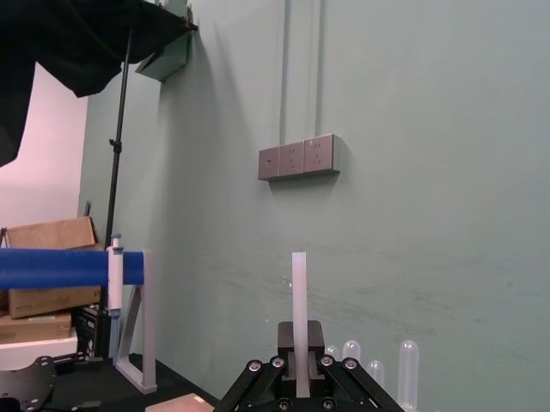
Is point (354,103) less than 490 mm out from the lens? no
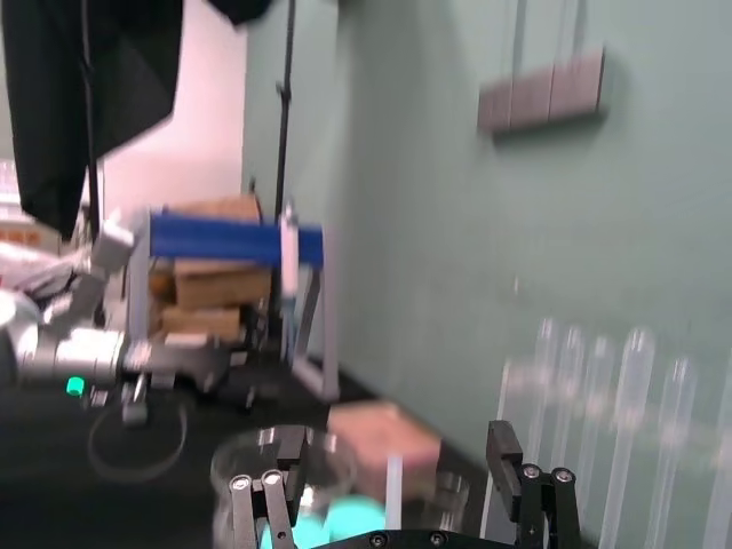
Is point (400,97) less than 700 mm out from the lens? no
